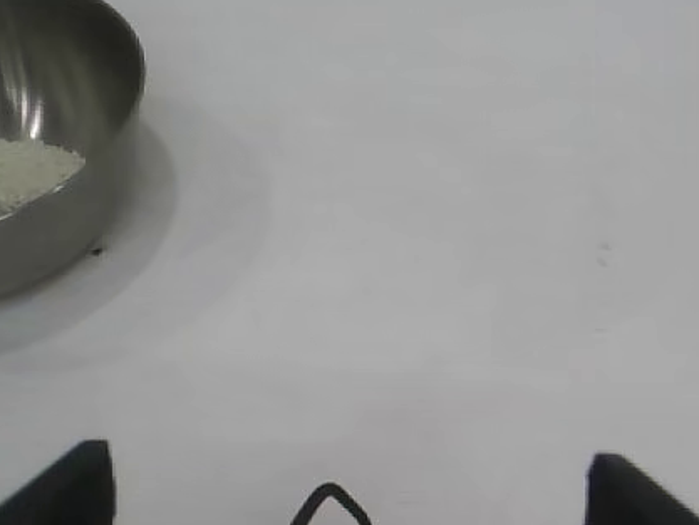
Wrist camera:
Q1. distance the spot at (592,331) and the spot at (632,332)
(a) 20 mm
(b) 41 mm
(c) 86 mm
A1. a

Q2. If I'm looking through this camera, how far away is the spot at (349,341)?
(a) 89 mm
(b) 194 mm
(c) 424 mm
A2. c

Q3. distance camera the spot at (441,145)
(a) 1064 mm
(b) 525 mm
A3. b

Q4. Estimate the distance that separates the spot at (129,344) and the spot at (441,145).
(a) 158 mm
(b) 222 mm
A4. b

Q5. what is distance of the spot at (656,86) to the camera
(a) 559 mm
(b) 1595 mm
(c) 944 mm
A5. a

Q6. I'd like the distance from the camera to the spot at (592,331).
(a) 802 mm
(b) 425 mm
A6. b

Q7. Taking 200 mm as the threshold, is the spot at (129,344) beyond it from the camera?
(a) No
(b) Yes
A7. b

